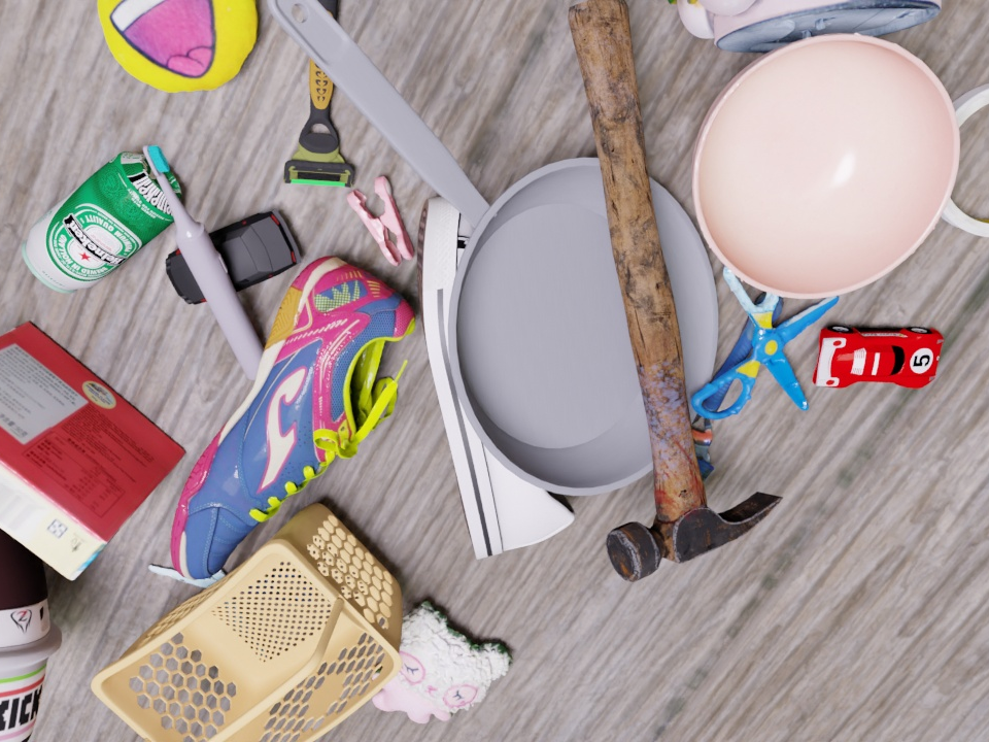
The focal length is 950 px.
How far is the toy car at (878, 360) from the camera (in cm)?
62.2
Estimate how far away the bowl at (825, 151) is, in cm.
55.8
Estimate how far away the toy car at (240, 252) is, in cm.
62.1
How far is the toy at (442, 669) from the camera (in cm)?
72.4
